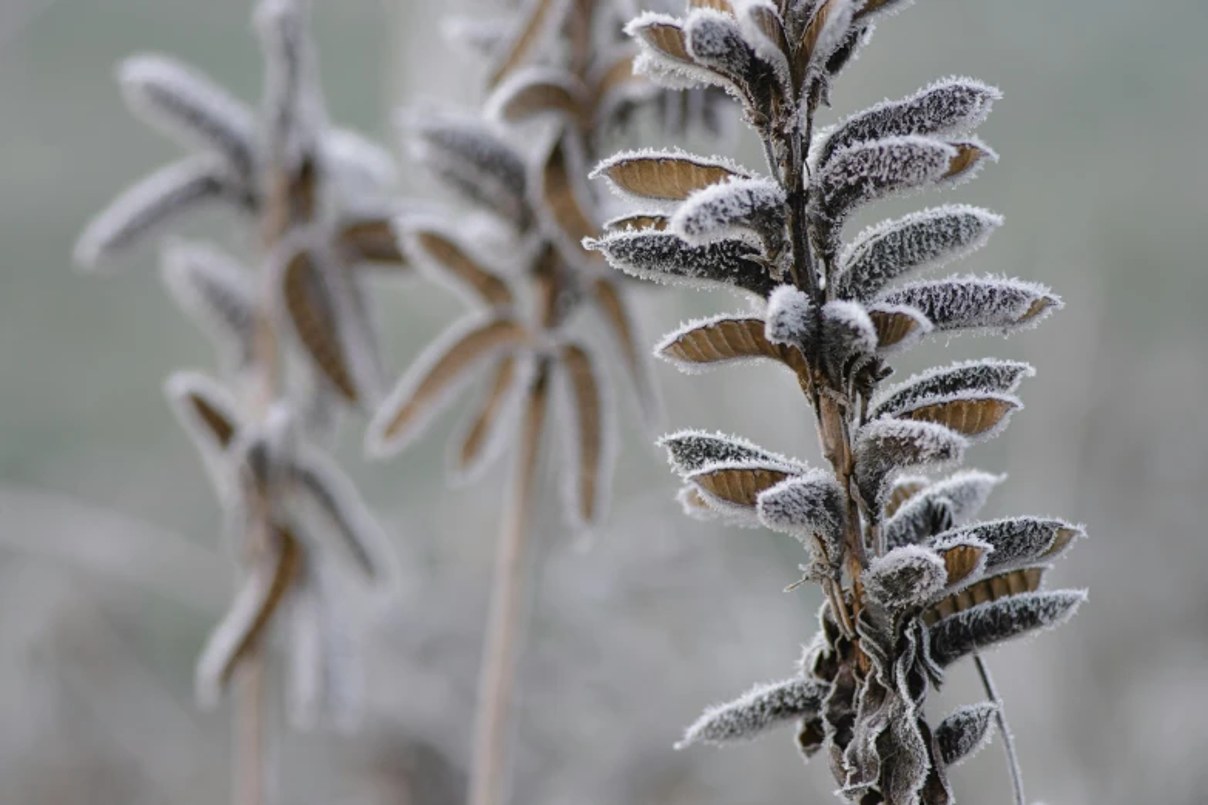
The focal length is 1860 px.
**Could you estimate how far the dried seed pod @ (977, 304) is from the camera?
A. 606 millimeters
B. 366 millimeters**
B

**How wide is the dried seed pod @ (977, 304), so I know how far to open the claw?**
11 millimeters

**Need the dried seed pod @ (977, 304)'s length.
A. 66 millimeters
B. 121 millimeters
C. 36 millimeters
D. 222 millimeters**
C

